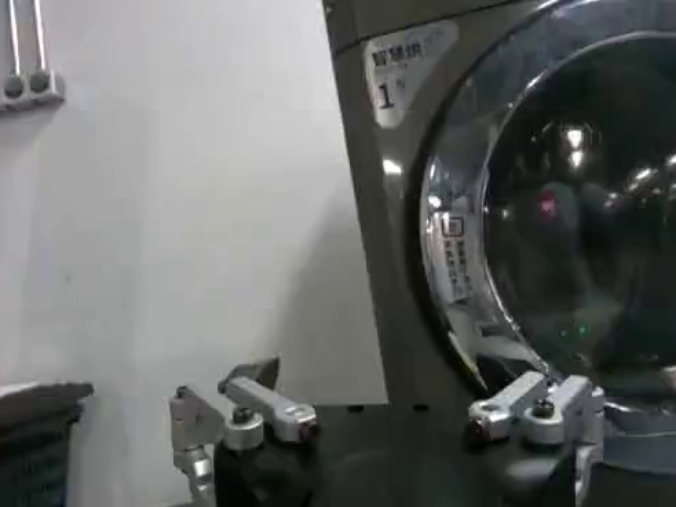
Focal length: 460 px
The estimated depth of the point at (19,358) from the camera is 147 cm.
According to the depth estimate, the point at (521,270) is 55 cm from the camera.
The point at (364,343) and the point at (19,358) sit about 109 cm from each other.
